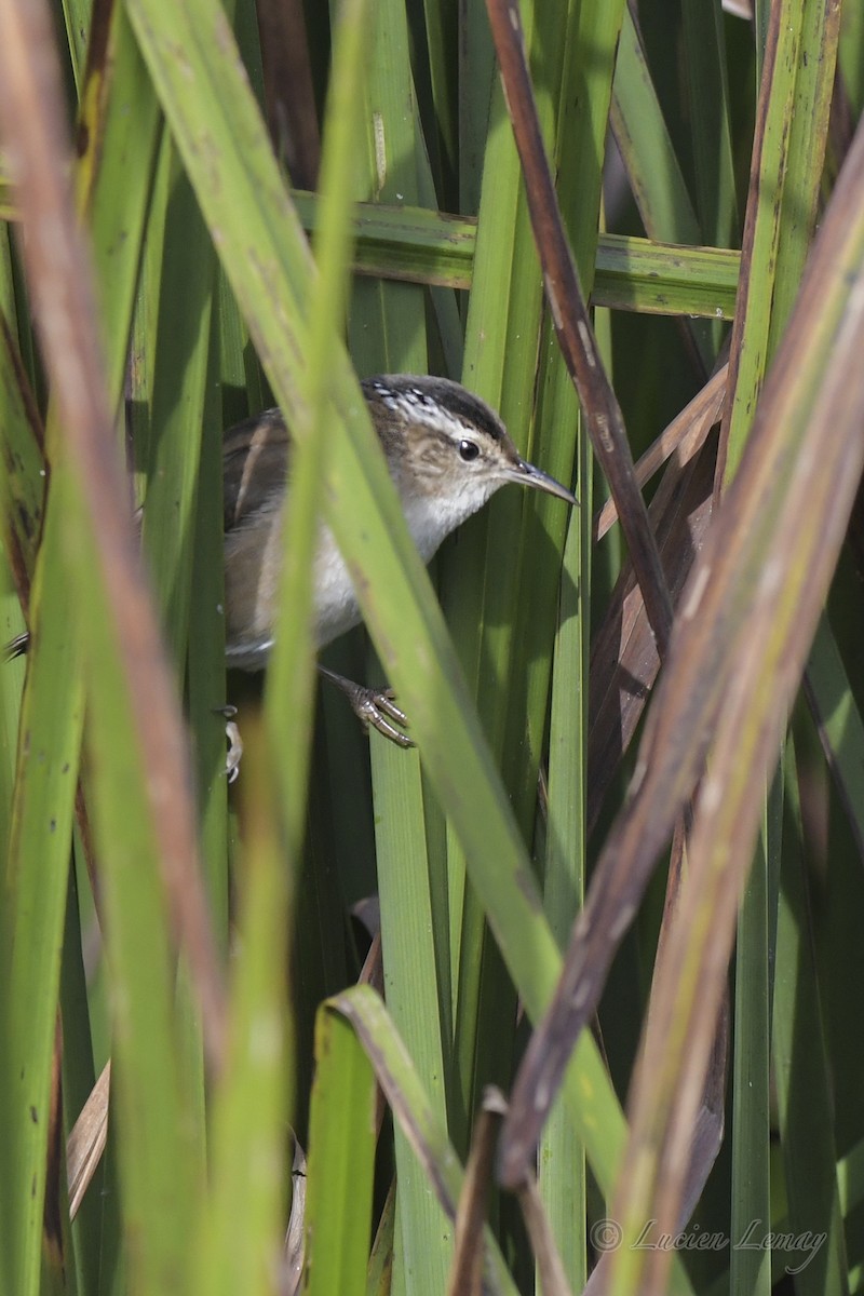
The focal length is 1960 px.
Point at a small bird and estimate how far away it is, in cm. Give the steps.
Pixel: (426, 482)
Endpoints: (226, 624), (485, 404)
Apparent span = sqrt((485 - 226)^2 + (624 - 404)^2) = 340 px
Physical span: about 5.4 cm
Depth = focal length * physical span / apparent span = 1960 * 5.4 / 340 = 31.1 cm
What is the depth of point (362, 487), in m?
0.191
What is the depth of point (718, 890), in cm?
17.2
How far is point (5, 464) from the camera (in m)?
0.228
